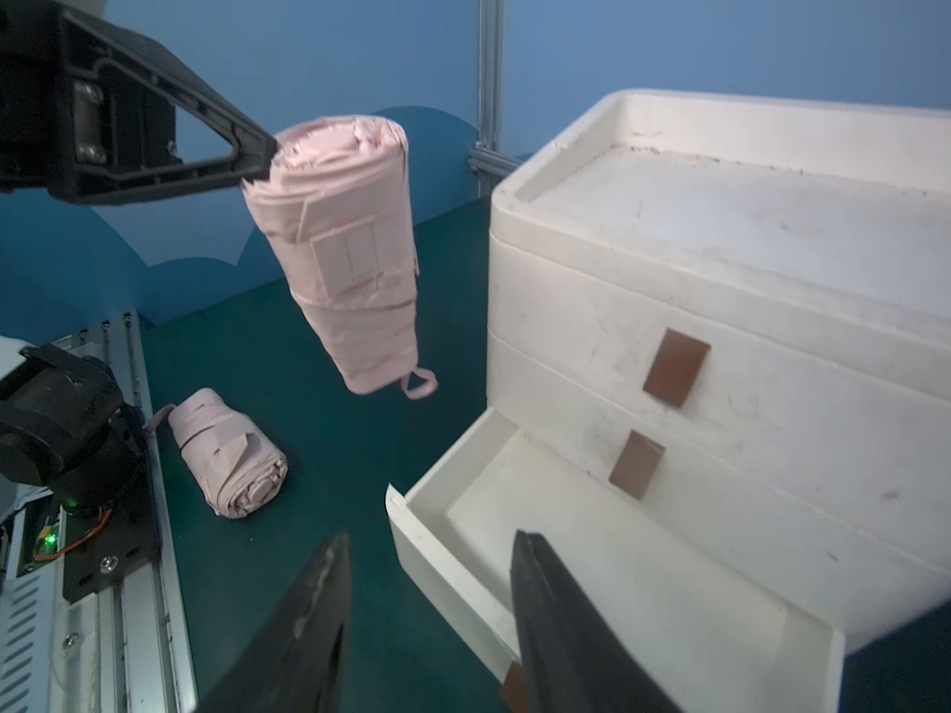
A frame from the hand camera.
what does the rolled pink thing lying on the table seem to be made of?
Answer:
looks like fabric
How far to the side of the end effector does the open bottom drawer at <564, 524> lie (mm)? Tell me briefly.
Answer:
Should be 122mm to the right.
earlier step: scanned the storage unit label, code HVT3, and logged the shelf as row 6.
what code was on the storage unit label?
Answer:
the label code was HVT3.
What's the distance to the open bottom drawer at <564, 524> from the camera position (mm)? Tell me briefly.
Answer:
351mm or so.
How do I get my jaws over to the point at <342, 258>? Need all three directions. I need it in mm. Reply in plain English.
Answer:
38mm to the left, 37mm up and 115mm forward in the gripper frame.
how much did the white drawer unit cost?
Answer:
can't tell from the photo
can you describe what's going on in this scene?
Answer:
a black gripper on the left is holding up a rolled pink bundle over a dark green surface, and a similar bundle lies below it. on the right there's a white drawer unit with its bottom drawer pulled out and empty. blue panels stand in the background.
